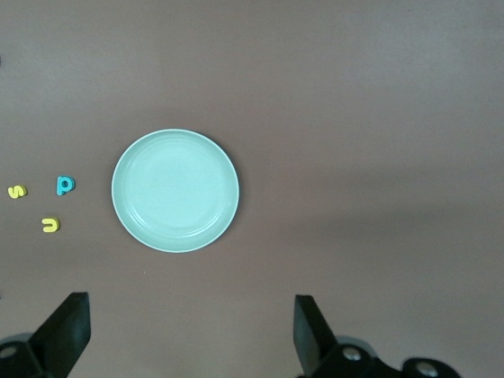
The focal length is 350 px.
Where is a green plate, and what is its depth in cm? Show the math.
Position in the image: (175, 179)
Endpoints: (112, 191), (238, 191)
Size in pixels = 238 − 112 = 126 px
Real size ≈ 19.8 cm
Depth = focal length × real size ÷ size in pixels = 350 × 19.8 ÷ 126 = 55.0 cm
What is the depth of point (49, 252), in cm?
59.4
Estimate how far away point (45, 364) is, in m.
0.114
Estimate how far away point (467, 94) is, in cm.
53.2
